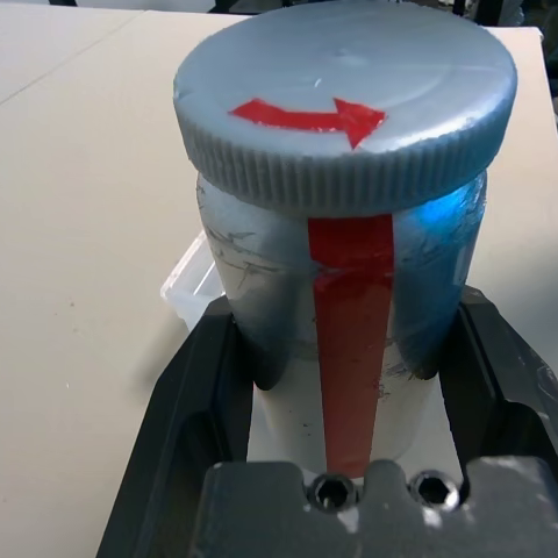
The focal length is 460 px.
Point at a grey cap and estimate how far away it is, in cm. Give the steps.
Position in the image: (329, 109)
Edges: (177, 117), (513, 99)
Span in the image = √((513 - 177)² + (117 - 99)²) = 336 px
True span ≈ 4.8 cm
Depth = focal length · true span / span in the image = 460 · 4.8 / 336 = 6.6 cm
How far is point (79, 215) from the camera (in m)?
0.35
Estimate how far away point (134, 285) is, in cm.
30.0
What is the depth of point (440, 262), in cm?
7.6
